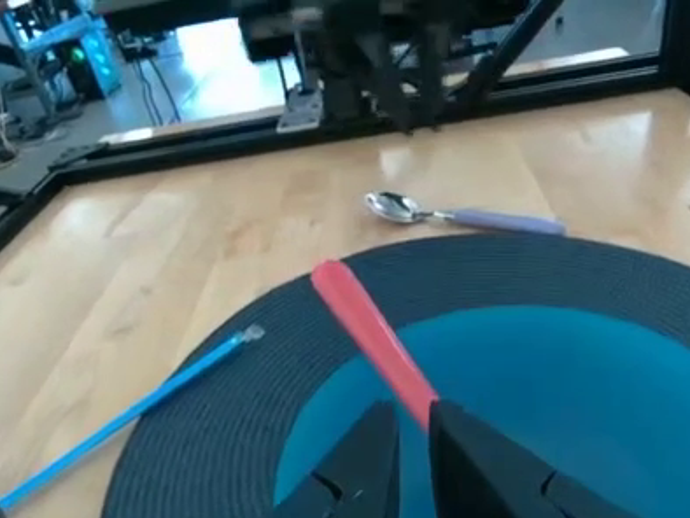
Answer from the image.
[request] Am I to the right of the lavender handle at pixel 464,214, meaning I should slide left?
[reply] No
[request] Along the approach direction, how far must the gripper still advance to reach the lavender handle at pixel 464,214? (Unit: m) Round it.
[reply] ~0.36 meters
